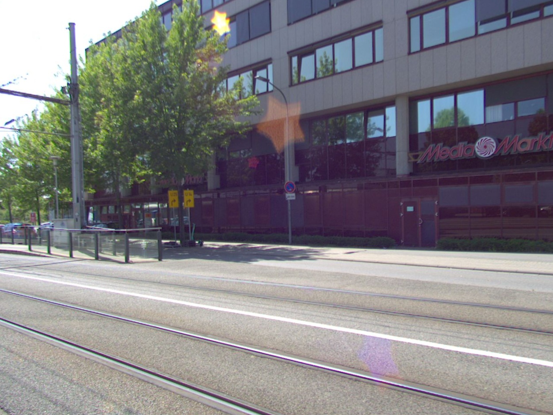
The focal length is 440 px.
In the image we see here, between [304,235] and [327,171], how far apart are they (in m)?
4.34

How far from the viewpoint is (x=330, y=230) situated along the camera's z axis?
23.2 metres

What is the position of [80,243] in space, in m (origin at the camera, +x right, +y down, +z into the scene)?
(-8.84, 1.61, 19.90)

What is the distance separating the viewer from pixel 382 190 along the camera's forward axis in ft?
69.5

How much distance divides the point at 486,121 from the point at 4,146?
117ft

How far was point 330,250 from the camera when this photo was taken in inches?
765

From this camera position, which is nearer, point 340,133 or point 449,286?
point 449,286

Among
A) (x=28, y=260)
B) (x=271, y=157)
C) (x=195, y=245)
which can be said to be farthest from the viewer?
(x=271, y=157)

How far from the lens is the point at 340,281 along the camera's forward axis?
842 centimetres

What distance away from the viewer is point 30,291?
8885 mm

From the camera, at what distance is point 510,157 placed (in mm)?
19490

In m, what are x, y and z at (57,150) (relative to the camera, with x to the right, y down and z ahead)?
(-13.50, -3.43, 27.27)

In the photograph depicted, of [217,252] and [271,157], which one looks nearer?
[217,252]

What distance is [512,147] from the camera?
741 inches

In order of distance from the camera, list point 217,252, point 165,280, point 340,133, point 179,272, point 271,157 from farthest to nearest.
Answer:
point 271,157, point 340,133, point 217,252, point 179,272, point 165,280

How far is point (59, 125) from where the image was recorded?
25710mm

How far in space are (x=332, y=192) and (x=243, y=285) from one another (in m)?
15.0

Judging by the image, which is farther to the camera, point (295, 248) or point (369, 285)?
point (295, 248)

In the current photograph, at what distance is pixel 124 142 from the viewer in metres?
20.4

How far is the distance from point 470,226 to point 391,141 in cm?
667

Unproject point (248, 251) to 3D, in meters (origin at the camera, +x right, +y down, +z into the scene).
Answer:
(-1.32, 2.03, 20.57)

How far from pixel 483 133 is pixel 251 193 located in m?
13.1

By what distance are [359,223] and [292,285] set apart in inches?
573
